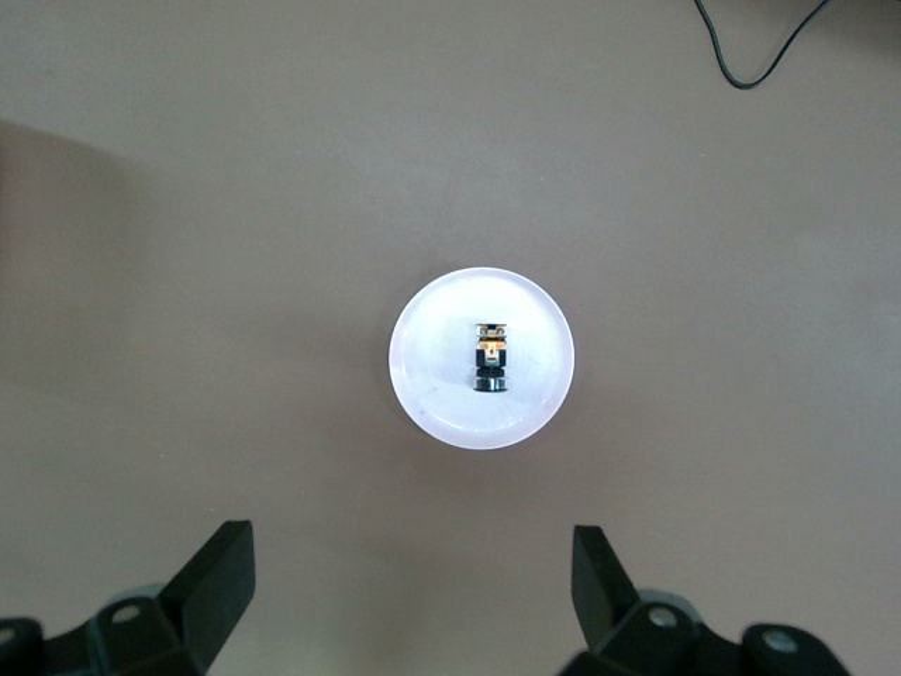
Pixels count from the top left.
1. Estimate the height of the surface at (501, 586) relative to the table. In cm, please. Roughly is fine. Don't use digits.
zero centimetres
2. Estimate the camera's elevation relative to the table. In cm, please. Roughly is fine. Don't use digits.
fifty-six centimetres
